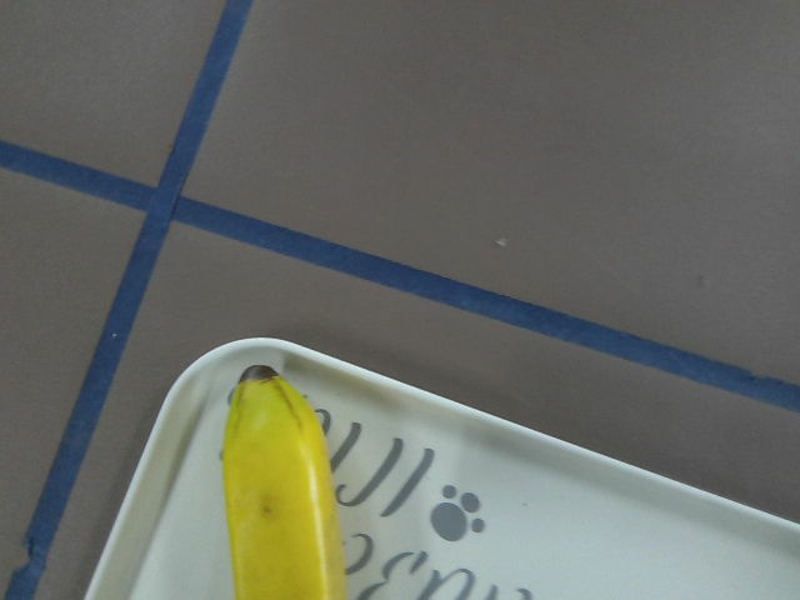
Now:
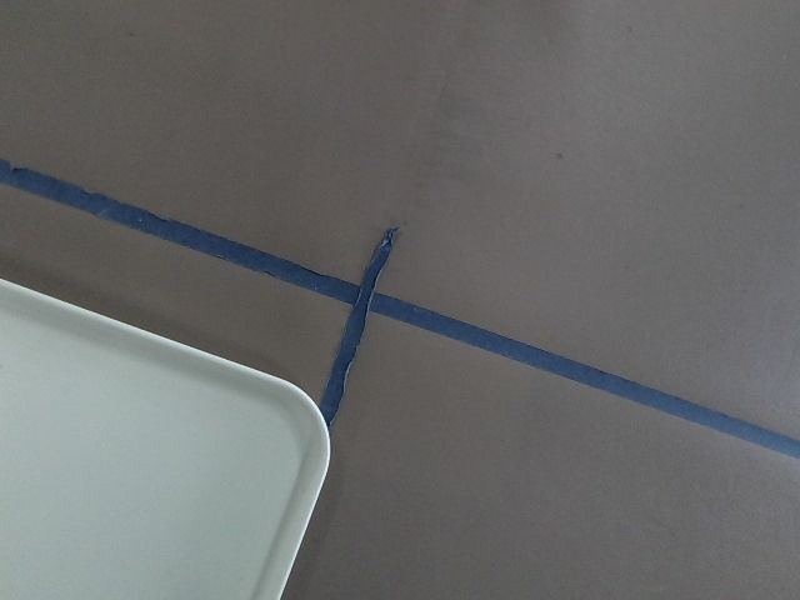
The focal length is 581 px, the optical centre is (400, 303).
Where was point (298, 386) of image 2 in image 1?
out of view
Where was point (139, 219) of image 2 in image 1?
out of view
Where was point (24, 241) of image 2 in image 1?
[785, 466]
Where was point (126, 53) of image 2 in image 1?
out of view
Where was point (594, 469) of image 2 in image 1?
out of view
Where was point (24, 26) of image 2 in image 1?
[749, 210]
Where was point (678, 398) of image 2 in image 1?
out of view
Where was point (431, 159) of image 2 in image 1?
out of view
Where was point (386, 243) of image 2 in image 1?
out of view
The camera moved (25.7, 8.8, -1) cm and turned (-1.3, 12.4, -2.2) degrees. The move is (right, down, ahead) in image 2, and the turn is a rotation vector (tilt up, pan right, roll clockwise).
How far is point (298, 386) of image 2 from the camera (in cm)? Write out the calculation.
Match in image 1: out of view, so can't triangulate
Estimated depth ≈ 27.7 cm
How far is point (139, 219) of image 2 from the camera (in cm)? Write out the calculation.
Match in image 1: out of view, so can't triangulate
Estimated depth ≈ 26.6 cm
